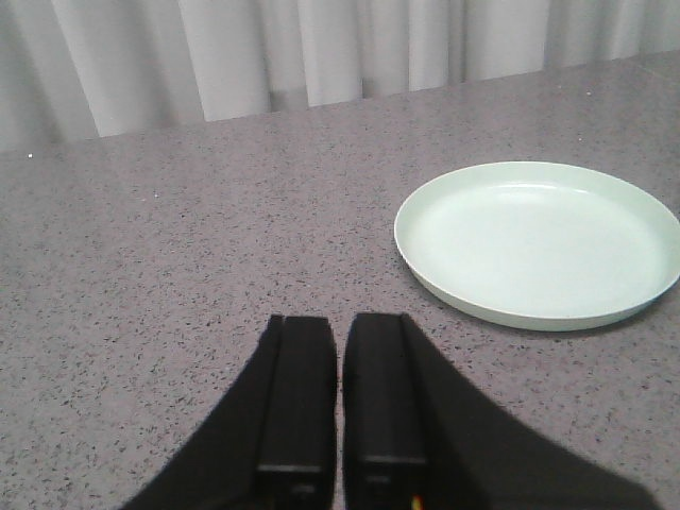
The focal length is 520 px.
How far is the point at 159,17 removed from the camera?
0.61 meters

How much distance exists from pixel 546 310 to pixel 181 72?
522 mm

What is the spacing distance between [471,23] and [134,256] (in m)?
0.50

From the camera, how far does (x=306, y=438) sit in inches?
3.03

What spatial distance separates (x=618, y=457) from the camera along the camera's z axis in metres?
0.23

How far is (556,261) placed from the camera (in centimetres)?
34.7

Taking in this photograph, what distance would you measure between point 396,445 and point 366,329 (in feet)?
0.11

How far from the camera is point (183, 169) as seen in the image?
1.761 ft

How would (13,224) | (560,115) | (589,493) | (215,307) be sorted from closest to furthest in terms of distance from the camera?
(589,493) < (215,307) < (13,224) < (560,115)

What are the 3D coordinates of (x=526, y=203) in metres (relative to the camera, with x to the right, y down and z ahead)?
(0.145, -0.022, 0.409)

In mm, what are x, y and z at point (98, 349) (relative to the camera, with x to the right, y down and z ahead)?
(-152, 74, 330)

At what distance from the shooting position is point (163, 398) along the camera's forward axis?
290mm

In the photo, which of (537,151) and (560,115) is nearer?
(537,151)

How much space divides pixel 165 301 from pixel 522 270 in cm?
24.2

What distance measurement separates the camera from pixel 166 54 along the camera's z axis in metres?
0.64

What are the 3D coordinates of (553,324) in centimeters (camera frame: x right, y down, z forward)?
(11.6, 5.1, 28.7)

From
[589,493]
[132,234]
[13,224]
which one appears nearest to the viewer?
[589,493]

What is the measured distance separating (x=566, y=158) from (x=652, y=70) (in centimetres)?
26.3

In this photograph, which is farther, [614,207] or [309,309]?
[614,207]

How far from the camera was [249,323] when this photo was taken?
0.33 m

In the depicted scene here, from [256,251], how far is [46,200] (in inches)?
9.90

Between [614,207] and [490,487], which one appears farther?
[614,207]

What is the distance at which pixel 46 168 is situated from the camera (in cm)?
57.4
